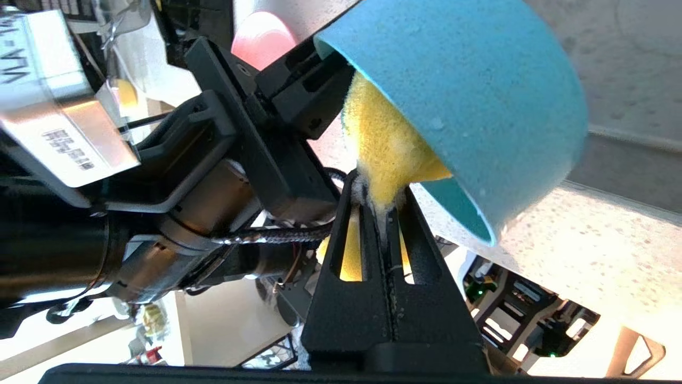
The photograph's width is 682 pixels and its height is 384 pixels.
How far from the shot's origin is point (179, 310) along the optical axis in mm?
1360

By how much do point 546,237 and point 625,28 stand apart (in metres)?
0.303

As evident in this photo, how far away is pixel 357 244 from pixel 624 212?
0.898 ft

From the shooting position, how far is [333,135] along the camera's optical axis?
47.4cm

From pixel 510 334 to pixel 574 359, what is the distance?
207 millimetres

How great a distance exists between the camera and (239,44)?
0.559m

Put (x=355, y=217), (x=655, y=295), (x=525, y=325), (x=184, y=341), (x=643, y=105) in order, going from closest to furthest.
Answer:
(x=355, y=217) < (x=655, y=295) < (x=643, y=105) < (x=525, y=325) < (x=184, y=341)

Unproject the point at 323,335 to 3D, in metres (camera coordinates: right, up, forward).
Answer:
(-0.004, -0.029, 0.071)

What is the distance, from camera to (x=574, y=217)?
0.296 meters

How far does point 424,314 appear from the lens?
0.075 metres

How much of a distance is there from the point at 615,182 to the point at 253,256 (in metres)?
0.463

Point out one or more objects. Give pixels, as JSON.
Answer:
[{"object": "yellow sponge", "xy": [381, 141]}]

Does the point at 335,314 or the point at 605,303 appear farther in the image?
the point at 605,303

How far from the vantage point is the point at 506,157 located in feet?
0.304

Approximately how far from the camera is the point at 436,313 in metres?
0.075

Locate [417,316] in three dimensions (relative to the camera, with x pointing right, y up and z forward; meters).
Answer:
(0.017, -0.026, 0.074)

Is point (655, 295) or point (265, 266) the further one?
point (265, 266)

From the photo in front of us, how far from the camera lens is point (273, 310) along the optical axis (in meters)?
2.118
